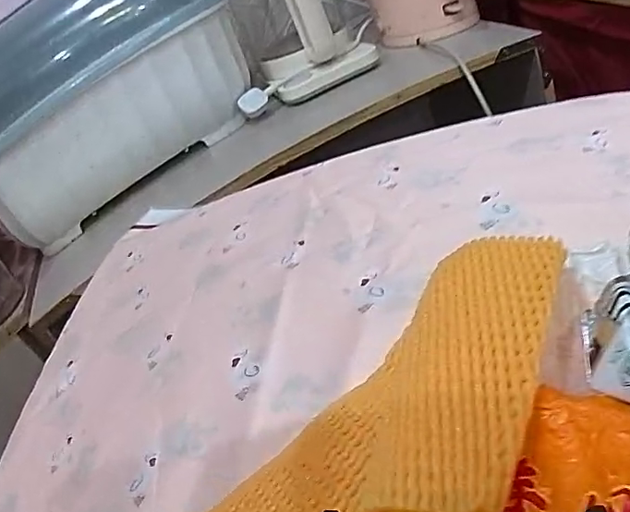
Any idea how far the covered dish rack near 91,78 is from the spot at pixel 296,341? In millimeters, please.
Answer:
477 mm
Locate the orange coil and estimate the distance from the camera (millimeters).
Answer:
not in this picture
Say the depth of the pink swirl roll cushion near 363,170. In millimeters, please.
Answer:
not in this picture
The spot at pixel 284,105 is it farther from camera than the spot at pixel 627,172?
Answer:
yes
